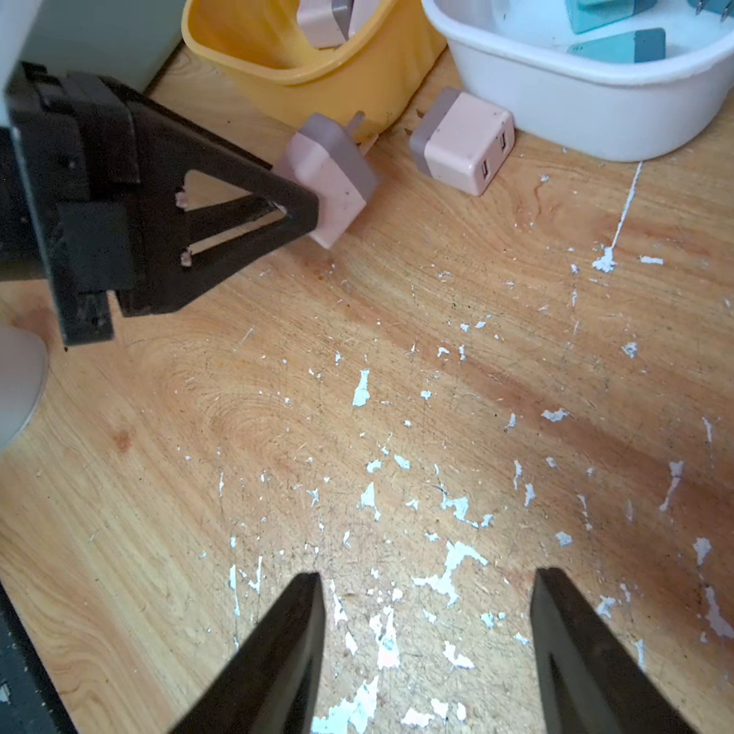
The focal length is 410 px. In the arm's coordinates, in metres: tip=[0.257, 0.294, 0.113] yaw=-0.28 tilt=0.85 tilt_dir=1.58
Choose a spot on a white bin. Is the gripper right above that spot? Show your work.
White bin: pixel (612, 111)
Going straight down, the gripper lands at: (496, 555)
Offset right in the picture ≈ 0.066 m
Offset up in the picture ≈ 0.170 m
Picture right, in the arm's axes = (cos(yaw), sin(yaw)) = (cos(-0.28), sin(-0.28)) = (0.961, -0.276)
Picture up, in the arm's axes = (-sin(yaw), cos(yaw)) = (0.276, 0.961)
Move = offset right × picture right + offset up × picture up = 0.066 × (0.961, -0.276) + 0.170 × (0.276, 0.961) = (0.110, 0.145) m
Goal = tip + move = (0.257, 0.294) + (0.110, 0.145) = (0.367, 0.439) m
Length of the move = √(0.110² + 0.145²) = 0.182 m
Lined up (within 0.02 m)? 0.182 ≥ 0.02, so no
